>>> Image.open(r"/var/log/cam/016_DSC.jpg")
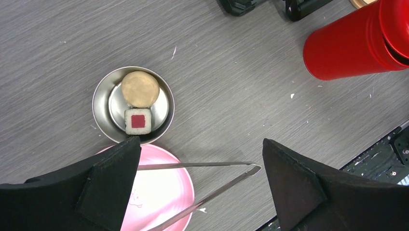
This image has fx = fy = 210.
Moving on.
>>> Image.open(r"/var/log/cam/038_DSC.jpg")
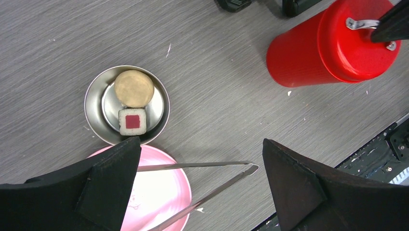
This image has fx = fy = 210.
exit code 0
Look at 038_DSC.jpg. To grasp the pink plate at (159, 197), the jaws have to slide left.
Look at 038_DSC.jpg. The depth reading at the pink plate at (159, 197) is 36 cm.
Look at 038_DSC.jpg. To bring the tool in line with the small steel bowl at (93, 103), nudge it left.
